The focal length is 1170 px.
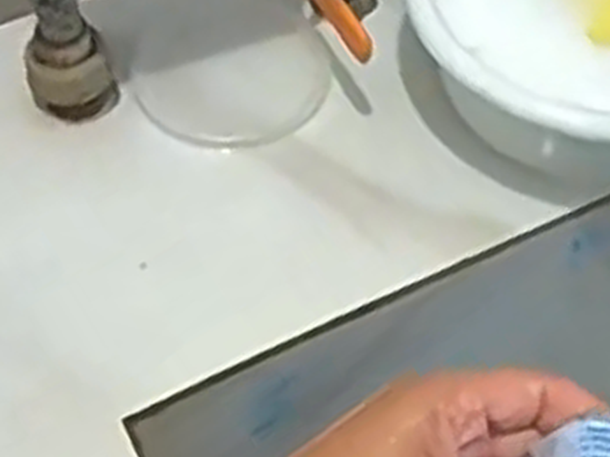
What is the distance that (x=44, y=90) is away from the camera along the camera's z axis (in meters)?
0.622

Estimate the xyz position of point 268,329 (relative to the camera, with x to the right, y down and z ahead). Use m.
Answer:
(-0.018, 0.049, 0.567)

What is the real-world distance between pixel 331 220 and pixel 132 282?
108mm

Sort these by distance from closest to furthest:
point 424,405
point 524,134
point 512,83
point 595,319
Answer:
1. point 424,405
2. point 512,83
3. point 524,134
4. point 595,319

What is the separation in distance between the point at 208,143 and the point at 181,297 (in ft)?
0.331

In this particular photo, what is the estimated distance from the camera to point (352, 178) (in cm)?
63.1

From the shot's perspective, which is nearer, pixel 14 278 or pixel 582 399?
pixel 582 399

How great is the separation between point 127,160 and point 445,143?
0.179 metres

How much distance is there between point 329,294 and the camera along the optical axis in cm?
57.9

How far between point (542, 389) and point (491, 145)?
1.027 feet

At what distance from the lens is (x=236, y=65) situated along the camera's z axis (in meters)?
0.665

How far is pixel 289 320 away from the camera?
0.569 meters

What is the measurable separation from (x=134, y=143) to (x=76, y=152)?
0.106 feet

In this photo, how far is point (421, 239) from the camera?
0.604 metres

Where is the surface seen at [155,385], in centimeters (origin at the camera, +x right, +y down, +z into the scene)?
(-7.0, 7.4, 54.5)

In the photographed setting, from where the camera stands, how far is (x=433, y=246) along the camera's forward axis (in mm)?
600

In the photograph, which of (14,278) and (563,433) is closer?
(563,433)

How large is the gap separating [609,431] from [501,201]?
0.894 ft

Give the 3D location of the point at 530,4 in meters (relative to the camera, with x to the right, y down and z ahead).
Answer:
(0.115, -0.115, 0.606)

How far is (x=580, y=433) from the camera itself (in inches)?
14.07

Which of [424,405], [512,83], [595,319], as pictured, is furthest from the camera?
[595,319]

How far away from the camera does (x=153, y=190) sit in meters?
0.620

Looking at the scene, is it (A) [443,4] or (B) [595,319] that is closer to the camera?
(A) [443,4]
